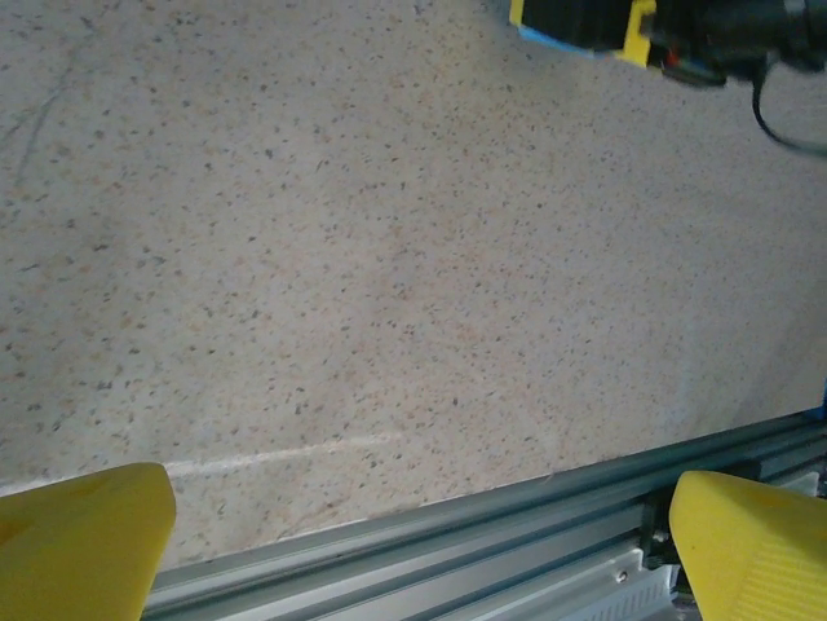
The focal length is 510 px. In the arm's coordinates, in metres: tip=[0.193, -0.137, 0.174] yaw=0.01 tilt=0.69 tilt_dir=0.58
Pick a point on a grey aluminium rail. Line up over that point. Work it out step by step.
Grey aluminium rail: at (423, 563)
Going straight down, the gripper lands at: (215, 348)
Gap right in the picture ~ 0.117 m
Gap up in the picture ~ -0.149 m
Picture right, in the arm's axes = (cos(yaw), sin(yaw)) = (cos(0.01), sin(0.01)) = (1.000, 0.010)
Picture up, in the arm's axes = (-sin(yaw), cos(yaw)) = (-0.010, 1.000)
Move = gap right * picture right + gap up * picture up = 0.117 * (1.000, 0.010) + (-0.149) * (-0.010, 1.000) = (0.118, -0.148) m
Target = tip + move = (0.193, -0.137) + (0.118, -0.148) = (0.311, -0.285) m
Distance to move = sqrt(0.118**2 + (-0.148)**2) = 0.189 m
Already lined up (within 0.02 m)? 0.189 >= 0.02, so no
